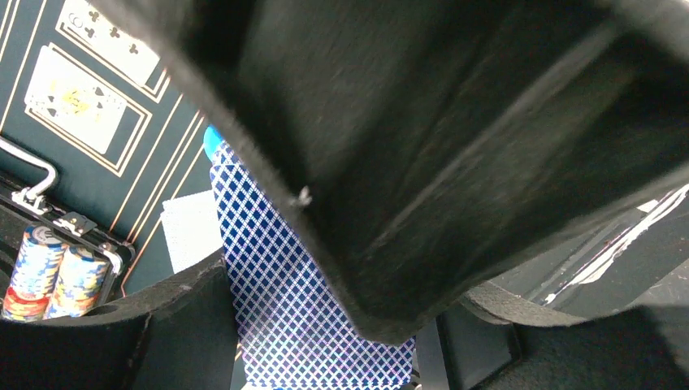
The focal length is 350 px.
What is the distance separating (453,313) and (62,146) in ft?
1.384

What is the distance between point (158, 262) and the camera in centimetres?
38.9

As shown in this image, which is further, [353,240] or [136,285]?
[136,285]

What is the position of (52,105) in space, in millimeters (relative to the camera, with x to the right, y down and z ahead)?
(-289, -91, 340)

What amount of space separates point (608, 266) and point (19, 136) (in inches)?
23.74

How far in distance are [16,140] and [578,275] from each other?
0.585 meters

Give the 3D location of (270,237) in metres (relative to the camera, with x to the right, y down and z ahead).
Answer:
(-0.024, 0.012, 0.109)

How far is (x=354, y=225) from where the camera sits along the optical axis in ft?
0.205

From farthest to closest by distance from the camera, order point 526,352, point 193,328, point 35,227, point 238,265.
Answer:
point 35,227
point 238,265
point 193,328
point 526,352

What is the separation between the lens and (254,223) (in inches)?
4.24

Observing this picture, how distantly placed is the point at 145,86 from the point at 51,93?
98mm

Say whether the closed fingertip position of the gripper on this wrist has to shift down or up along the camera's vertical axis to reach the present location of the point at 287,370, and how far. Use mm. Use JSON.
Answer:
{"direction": "down", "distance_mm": 44}

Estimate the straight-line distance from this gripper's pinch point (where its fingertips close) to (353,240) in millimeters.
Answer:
86

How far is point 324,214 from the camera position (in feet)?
0.201

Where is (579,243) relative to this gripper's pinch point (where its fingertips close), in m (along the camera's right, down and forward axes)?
(0.232, 0.024, 0.189)

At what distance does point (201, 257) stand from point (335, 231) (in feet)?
1.179

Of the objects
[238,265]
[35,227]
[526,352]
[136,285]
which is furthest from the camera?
[136,285]

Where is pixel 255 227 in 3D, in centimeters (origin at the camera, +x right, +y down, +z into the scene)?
(-2.8, 0.9, 10.8)

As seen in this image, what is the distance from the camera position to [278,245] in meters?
0.110

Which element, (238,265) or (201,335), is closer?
(201,335)

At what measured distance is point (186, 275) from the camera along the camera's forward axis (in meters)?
0.097

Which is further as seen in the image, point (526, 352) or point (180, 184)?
point (180, 184)

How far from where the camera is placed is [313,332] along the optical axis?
4.81 inches

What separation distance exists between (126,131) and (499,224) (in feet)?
1.242

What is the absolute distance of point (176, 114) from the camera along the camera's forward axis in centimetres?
33.1

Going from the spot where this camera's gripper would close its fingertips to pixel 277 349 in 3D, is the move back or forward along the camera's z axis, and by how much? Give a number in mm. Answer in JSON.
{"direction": "back", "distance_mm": 24}

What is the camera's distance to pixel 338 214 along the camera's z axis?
0.201 ft
